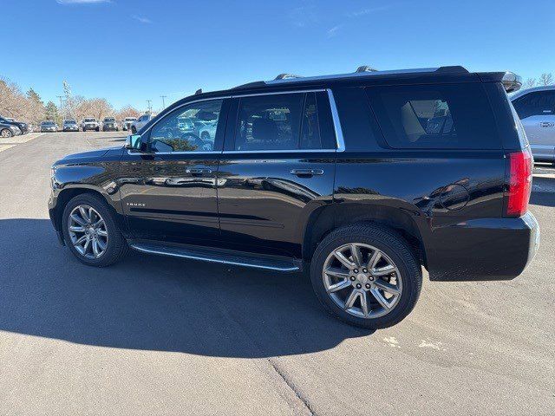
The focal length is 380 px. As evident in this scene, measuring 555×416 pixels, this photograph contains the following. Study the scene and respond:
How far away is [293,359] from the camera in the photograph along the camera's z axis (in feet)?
9.02

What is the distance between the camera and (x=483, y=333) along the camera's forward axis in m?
3.04

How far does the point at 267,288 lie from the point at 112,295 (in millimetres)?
1521

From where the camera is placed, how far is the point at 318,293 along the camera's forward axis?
3266mm

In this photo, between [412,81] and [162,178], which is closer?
[412,81]

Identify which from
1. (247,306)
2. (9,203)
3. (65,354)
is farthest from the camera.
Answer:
(9,203)

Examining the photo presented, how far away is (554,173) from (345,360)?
11.1 meters

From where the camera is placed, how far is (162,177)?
3.88 meters

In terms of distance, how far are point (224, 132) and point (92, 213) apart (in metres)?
1.96

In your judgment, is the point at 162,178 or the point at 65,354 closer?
the point at 65,354

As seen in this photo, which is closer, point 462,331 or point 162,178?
point 462,331

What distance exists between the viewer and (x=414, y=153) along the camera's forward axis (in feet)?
9.36

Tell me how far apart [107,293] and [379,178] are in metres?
2.80

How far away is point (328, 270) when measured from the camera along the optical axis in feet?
10.5

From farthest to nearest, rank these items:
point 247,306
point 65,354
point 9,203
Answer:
1. point 9,203
2. point 247,306
3. point 65,354

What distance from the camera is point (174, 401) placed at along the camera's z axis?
2348mm

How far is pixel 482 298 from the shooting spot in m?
3.60

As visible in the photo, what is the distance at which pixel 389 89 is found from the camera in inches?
120

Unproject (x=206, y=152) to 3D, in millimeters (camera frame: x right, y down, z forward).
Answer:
(-690, -538, 3695)

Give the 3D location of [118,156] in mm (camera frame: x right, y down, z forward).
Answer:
(-1758, -570, 4180)

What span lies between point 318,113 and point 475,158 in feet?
4.22

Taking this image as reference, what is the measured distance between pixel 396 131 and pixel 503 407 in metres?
1.98

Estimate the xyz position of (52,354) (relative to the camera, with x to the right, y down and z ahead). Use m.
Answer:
(-1.67, 1.08, 2.81)
